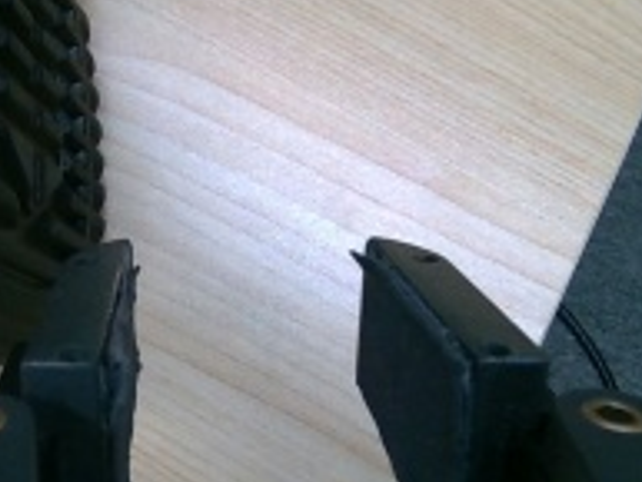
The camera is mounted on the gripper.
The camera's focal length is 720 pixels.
Who is nearer to the camera, pixel 321,171 or pixel 623,284? -> Checking pixel 321,171 against pixel 623,284, the one with less depth is pixel 321,171.
Who is nearer to the camera, pixel 610,354 or pixel 493,420? -> Checking pixel 610,354 against pixel 493,420, the one with less depth is pixel 493,420.
Who is nearer to the camera, pixel 164,51 or pixel 61,144? -> Checking pixel 164,51 against pixel 61,144, the one with less depth is pixel 61,144.
